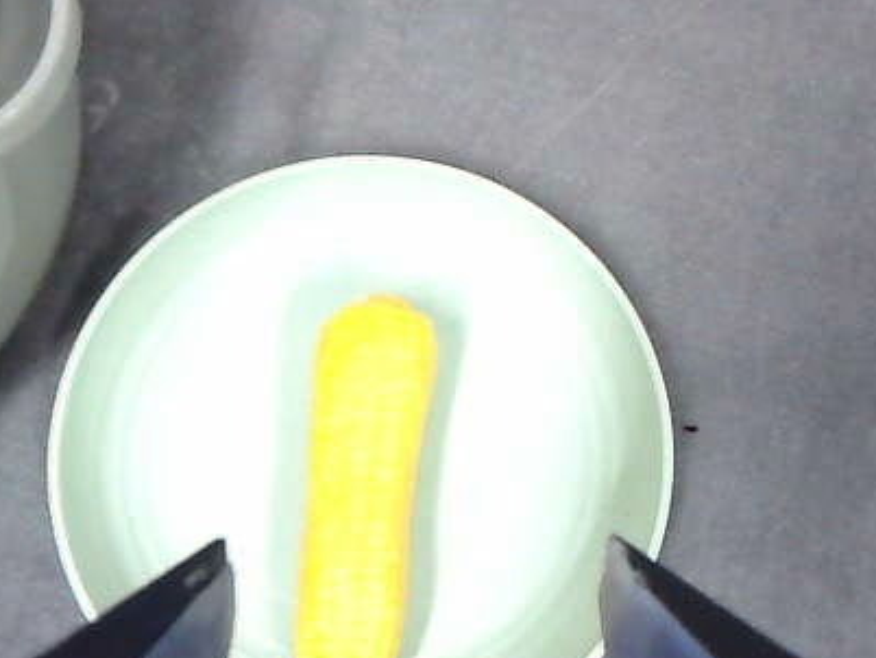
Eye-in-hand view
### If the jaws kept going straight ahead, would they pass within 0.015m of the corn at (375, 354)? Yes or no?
no

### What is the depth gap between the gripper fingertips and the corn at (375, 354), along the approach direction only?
approximately 18.1cm

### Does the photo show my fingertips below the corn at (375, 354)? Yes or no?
yes

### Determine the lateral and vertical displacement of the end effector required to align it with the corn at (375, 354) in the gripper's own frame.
left by 1.4cm and down by 3.2cm

